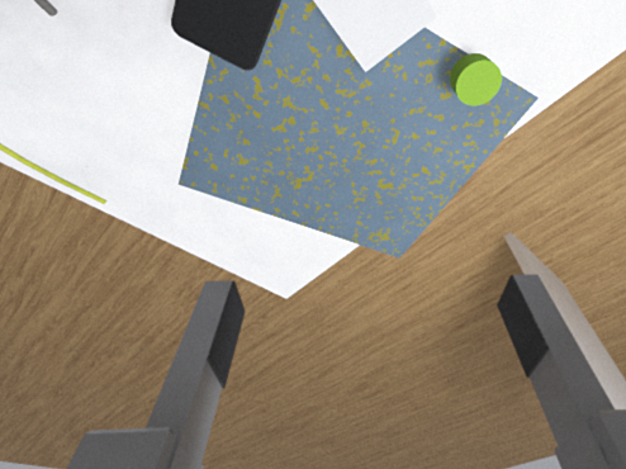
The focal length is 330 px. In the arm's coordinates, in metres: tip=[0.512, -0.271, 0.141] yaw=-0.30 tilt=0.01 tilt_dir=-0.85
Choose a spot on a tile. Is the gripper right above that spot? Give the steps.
Tile: pixel (375, 0)
Going straight down, the gripper lands at: (354, 85)
Offset right in the picture ≈ 0.017 m
Offset up in the picture ≈ 0.070 m
Picture right, in the arm's axes = (cos(yaw), sin(yaw)) = (cos(-0.30), sin(-0.30)) = (0.955, -0.296)
Picture up, in the arm's axes = (-sin(yaw), cos(yaw)) = (0.296, 0.955)
Move = offset right · picture right + offset up · picture up = 0.017 · (0.955, -0.296) + 0.070 · (0.296, 0.955) = (0.037, 0.062) m
Target = tip + move = (0.512, -0.271) + (0.037, 0.062) = (0.549, -0.209) m
Distance to move = √(0.037² + 0.062²) = 0.072 m
Lined up (within 0.02 m)? 0.072 ≥ 0.02, so no
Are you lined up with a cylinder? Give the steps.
Cylinder: pixel (475, 79)
Going straight down, the gripper lands at: (354, 85)
Offset right in the picture ≈ 0.106 m
Offset up in the picture ≈ 0.013 m
Picture right, in the arm's axes = (cos(yaw), sin(yaw)) = (cos(-0.30), sin(-0.30)) = (0.955, -0.296)
Picture up, in the arm's axes = (-sin(yaw), cos(yaw)) = (0.296, 0.955)
Move = offset right · picture right + offset up · picture up = 0.106 · (0.955, -0.296) + 0.013 · (0.296, 0.955) = (0.105, -0.019) m
Target = tip + move = (0.512, -0.271) + (0.105, -0.019) = (0.617, -0.290) m
Distance to move = √(0.105² + (-0.019)²) = 0.107 m
Lined up (within 0.02 m)? 0.107 ≥ 0.02, so no
